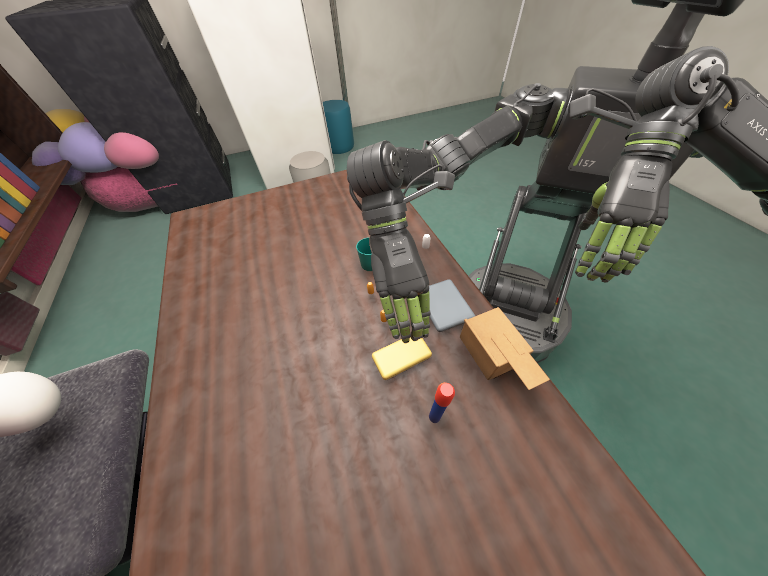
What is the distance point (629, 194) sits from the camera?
370 millimetres

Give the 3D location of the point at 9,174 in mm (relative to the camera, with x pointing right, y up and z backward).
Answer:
(-1967, 596, -1445)

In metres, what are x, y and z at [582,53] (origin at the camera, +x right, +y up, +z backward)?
(1.826, 2.157, -2.530)

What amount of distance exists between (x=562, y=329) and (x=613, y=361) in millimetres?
430

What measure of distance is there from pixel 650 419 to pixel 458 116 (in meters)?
3.278

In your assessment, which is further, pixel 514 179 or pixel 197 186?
pixel 514 179

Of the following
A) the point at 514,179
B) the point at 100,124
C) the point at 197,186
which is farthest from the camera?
the point at 514,179

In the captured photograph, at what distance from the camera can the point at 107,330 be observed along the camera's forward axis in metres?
1.612

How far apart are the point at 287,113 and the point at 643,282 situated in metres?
2.649

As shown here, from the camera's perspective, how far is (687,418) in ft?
3.983

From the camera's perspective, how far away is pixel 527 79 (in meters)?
3.116

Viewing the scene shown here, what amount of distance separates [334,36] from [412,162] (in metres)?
2.788

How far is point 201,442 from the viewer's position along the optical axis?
1.854 feet

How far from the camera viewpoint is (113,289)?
5.916 feet

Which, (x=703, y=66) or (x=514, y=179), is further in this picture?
(x=514, y=179)

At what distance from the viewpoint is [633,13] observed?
2.124 metres

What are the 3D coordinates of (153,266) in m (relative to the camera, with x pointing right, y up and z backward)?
(-1.607, 0.150, -1.917)

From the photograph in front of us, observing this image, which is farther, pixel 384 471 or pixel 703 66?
pixel 384 471

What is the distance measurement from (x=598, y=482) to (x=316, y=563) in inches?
20.15

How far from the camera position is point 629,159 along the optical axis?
37.8 centimetres

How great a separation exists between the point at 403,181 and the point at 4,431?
104.9 centimetres

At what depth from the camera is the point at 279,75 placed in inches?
73.72

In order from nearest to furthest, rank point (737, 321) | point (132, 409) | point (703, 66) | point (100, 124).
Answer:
point (703, 66) → point (132, 409) → point (737, 321) → point (100, 124)
